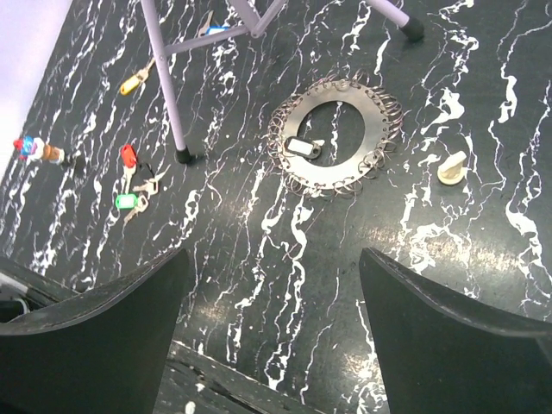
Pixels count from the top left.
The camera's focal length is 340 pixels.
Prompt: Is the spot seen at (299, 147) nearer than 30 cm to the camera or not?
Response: no

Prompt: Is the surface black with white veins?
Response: Yes, it is black with white marble-like veins.

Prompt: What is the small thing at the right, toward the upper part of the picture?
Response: It is a small cream-coloured object with an upright piece on a round base.

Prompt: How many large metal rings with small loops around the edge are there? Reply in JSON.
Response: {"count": 1}

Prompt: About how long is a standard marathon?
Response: A standard marathon is about 42.2 kilometres long.

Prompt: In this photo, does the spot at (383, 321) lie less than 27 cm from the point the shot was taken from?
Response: yes

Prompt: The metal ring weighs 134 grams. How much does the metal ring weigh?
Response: The metal ring weighs 134 grams.

